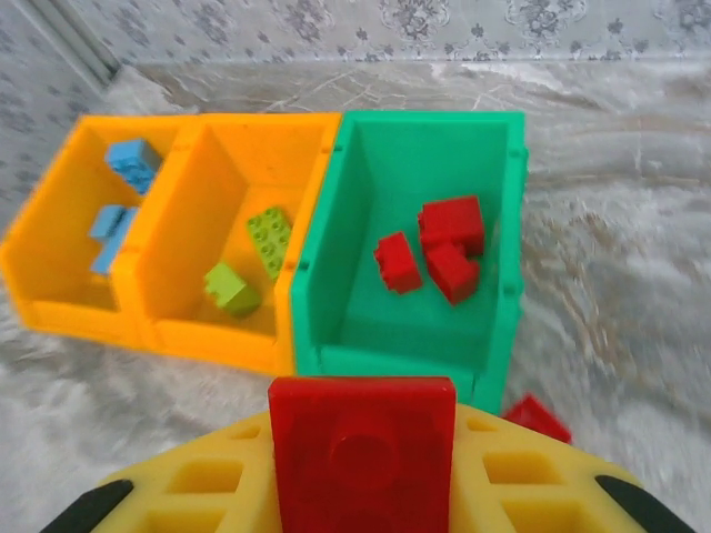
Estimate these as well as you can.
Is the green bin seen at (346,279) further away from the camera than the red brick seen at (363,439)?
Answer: Yep.
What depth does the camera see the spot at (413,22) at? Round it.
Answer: 42 centimeters.
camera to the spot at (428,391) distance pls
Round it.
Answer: 6 centimeters.
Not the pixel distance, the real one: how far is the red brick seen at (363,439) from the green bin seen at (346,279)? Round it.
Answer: 25 centimeters.
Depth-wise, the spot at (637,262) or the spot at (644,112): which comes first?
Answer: The spot at (637,262).
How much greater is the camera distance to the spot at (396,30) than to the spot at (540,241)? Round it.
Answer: 12 centimeters.
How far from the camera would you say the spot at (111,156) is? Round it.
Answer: 36 centimeters.
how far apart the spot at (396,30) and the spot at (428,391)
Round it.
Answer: 45 centimeters.
